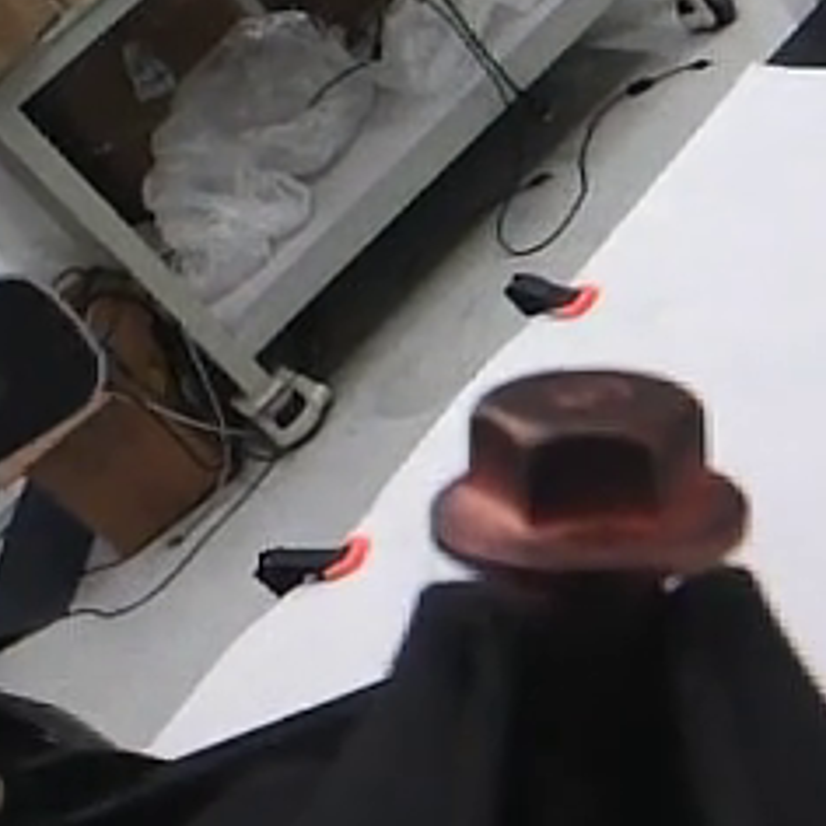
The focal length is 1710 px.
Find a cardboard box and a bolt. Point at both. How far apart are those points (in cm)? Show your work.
Cardboard box: pixel (131, 474), depth ≈ 257.3 cm
Bolt: pixel (589, 481), depth ≈ 10.3 cm
Offset in the image plane ≈ 77.4 cm
Depth offset = 257.3 − 10.3 = 247.0 cm
Straight-line distance = √(offset in the image plane² + depth offset²) = √(77.4² + 247.0²) = 258.8 cm
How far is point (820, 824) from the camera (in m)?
0.09
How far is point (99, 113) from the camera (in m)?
2.87
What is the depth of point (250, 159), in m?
2.78
